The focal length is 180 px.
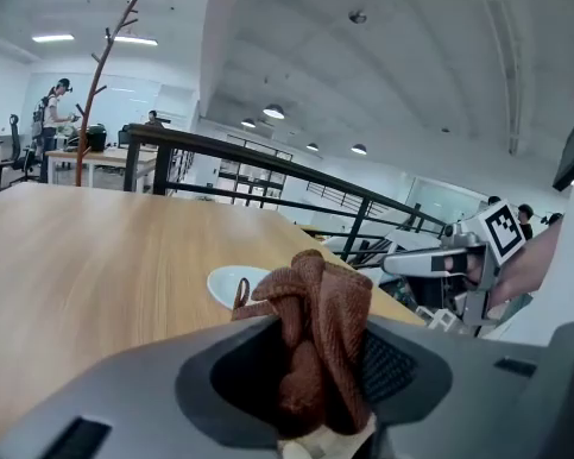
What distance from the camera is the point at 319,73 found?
3.34m

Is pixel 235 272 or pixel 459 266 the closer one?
pixel 459 266

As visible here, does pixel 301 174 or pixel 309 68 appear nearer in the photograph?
pixel 301 174

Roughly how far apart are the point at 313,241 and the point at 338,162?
7.04 metres

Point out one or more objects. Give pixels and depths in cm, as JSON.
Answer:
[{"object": "cloth", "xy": [316, 320], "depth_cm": 8.1}, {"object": "plate", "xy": [232, 282], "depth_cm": 31.7}]

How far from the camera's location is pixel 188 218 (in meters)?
0.54

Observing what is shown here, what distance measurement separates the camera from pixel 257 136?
625.3 centimetres

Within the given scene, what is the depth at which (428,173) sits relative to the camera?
4.44 m

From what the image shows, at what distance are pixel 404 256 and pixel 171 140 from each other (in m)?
0.90

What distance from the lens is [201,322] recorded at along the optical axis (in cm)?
22.7

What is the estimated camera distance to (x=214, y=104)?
503.2 centimetres

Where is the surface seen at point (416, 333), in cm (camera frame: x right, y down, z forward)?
(5.1, 4.3, 5.6)

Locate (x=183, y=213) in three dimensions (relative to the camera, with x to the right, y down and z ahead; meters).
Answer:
(-0.341, -0.051, 0.560)

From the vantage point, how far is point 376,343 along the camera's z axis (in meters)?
0.07

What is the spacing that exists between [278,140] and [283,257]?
22.905 ft

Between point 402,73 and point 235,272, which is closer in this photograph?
point 235,272

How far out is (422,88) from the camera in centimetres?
244.2

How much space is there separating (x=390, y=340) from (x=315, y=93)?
5589 millimetres
